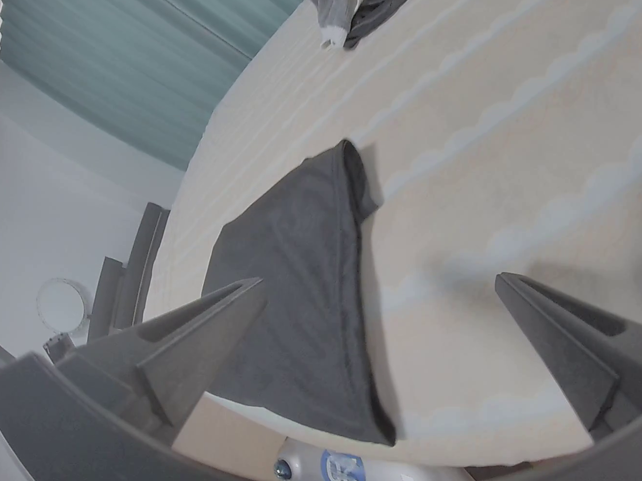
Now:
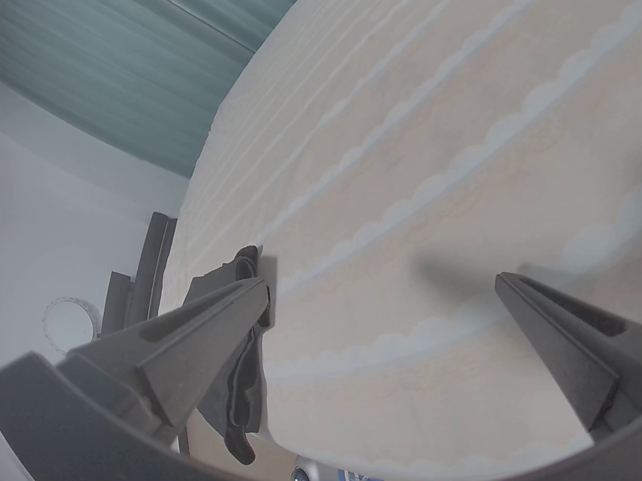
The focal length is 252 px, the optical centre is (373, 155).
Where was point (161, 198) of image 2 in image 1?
[156, 188]
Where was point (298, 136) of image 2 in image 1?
[256, 173]
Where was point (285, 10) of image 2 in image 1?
[281, 19]
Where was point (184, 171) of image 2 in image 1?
[180, 165]
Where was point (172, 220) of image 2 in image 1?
[166, 211]
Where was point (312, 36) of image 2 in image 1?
[284, 72]
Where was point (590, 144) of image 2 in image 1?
[377, 244]
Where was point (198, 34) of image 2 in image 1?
[198, 37]
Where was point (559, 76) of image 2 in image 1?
[383, 186]
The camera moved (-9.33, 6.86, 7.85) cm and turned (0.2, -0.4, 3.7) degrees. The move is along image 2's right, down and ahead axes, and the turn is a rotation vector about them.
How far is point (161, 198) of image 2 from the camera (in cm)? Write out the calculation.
In image 1: (156, 188)
Lens distortion: too large to triangulate
Depth by eye ≈ 193.6 cm
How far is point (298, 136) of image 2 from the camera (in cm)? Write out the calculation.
In image 1: (256, 173)
Lens distortion: too large to triangulate
Depth by eye ≈ 31.9 cm
